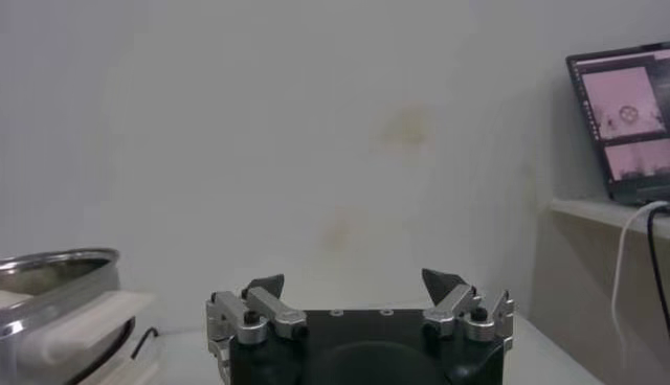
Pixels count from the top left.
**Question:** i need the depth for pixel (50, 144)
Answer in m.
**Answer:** 0.577m

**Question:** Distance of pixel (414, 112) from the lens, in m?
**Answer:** 0.604m

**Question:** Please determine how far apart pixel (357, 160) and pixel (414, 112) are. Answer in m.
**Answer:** 0.130m

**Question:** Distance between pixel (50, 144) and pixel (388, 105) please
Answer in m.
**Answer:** 0.579m

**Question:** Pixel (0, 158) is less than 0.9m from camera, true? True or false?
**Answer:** True

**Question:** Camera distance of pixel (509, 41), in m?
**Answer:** 0.598m

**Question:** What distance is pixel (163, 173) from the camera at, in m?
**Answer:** 0.593m

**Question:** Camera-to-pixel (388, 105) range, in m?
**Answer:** 0.599m

